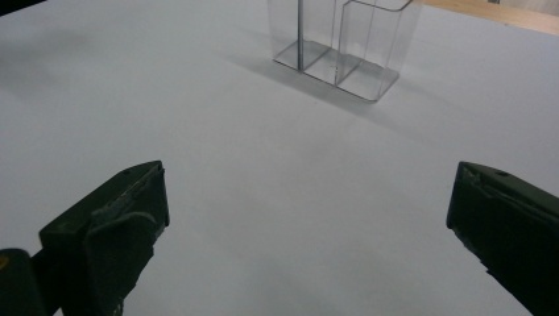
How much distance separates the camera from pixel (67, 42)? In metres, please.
0.372 metres
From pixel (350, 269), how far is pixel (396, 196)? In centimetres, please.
6.5 centimetres
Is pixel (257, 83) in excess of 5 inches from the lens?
yes
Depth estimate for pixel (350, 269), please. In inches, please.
7.0 inches
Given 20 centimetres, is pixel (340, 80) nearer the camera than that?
no
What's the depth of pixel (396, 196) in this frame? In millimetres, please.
207 millimetres
